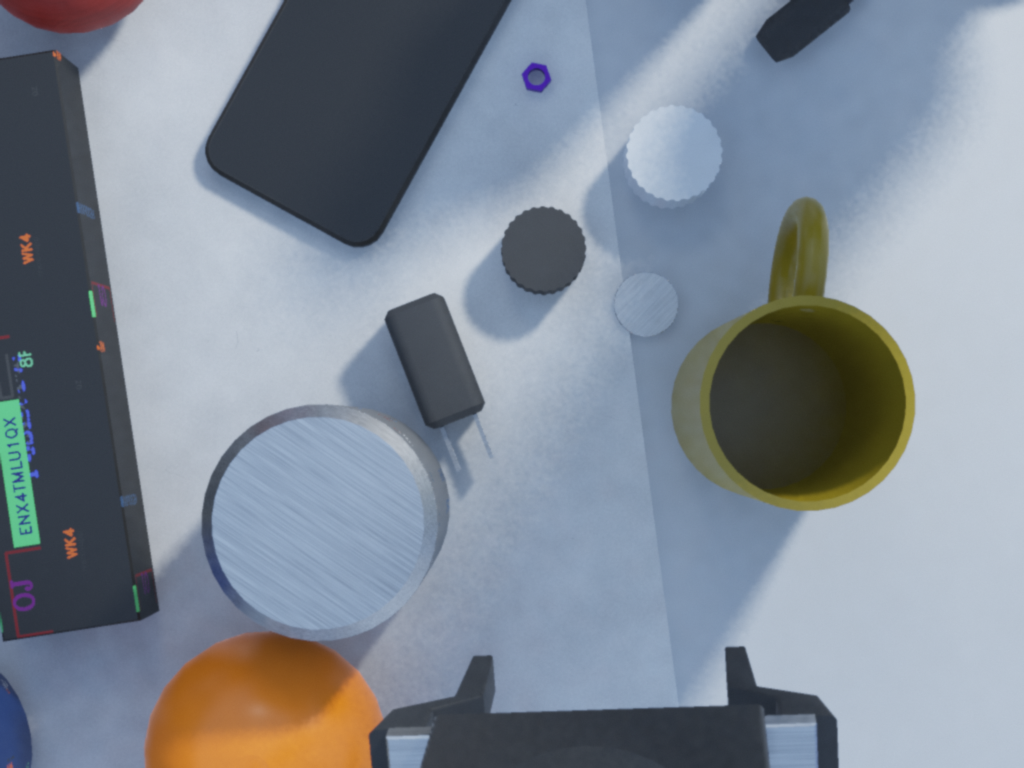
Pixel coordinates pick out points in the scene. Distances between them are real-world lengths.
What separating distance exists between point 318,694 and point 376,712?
29 mm

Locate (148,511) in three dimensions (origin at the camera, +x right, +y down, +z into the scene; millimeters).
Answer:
(-134, 47, 711)

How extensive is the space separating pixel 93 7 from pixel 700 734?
0.369 metres

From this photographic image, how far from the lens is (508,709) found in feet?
2.325

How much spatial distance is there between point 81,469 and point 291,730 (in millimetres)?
121

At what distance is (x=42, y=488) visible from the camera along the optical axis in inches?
26.55

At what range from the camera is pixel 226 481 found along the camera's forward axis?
601mm

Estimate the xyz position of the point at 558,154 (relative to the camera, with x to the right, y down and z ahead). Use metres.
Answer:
(0.017, -0.085, 0.713)

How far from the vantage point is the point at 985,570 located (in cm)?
71.0

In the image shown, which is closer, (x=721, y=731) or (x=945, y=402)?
(x=721, y=731)

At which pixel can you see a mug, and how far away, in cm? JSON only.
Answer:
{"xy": [796, 387], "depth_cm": 70.8}

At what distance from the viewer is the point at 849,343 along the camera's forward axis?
652 millimetres

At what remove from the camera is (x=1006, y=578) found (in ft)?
2.329

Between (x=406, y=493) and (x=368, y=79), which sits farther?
(x=368, y=79)

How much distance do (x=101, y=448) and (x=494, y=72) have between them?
0.649ft

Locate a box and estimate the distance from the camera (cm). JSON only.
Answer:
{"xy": [61, 376], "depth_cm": 67.5}

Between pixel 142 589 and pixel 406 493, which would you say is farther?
pixel 142 589

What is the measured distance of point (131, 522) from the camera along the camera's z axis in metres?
0.684

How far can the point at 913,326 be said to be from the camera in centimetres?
71.2
